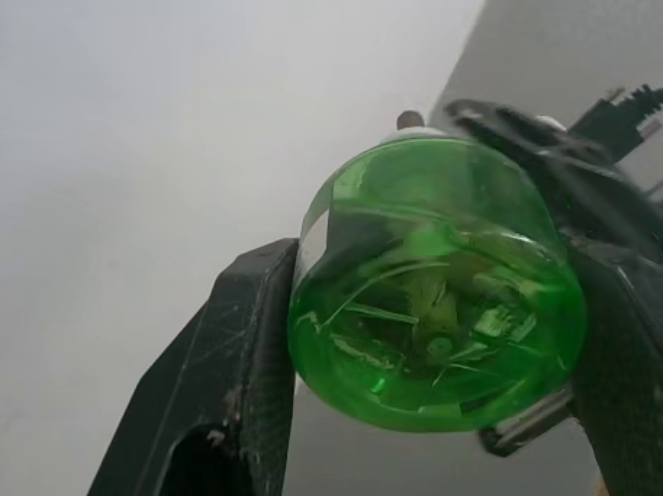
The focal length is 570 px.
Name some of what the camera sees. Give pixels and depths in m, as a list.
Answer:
- bottle (424, 280): 0.077 m

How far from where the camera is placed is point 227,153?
1.055 ft

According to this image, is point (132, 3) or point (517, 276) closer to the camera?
point (517, 276)

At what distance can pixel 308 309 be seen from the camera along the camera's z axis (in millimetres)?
80

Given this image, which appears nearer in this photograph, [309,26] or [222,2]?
[222,2]

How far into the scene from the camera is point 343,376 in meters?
0.085

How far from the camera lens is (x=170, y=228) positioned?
305 mm

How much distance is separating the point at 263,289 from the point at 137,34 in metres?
0.183

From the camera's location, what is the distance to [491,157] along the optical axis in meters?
0.094

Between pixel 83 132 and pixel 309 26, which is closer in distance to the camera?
pixel 83 132

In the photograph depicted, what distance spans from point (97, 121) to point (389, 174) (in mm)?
175

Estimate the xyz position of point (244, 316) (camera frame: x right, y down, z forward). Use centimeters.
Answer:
(-1.1, 0.8, 7.3)

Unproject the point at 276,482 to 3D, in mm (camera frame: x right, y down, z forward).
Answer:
(-7, 30, 75)

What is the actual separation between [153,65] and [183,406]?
20.6cm

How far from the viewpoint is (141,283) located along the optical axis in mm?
304

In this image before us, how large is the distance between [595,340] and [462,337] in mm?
19

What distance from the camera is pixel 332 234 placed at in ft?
0.267

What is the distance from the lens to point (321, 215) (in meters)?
0.088
